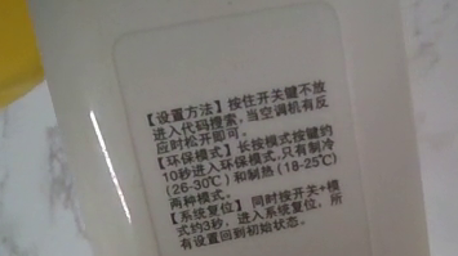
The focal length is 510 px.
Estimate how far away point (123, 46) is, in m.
0.068
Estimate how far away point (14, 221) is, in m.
0.326
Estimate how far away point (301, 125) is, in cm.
7.3
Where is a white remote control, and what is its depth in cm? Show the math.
Position in the image: (256, 187)
Edge pixels: (77, 188), (416, 149)
Apparent size = sqrt((416 - 77)**2 + (188 - 149)**2) = 341 px
Actual size ~ 5.1 cm
Depth = focal length * actual size / apparent size = 510 * 5.1 / 341 = 7.6 cm
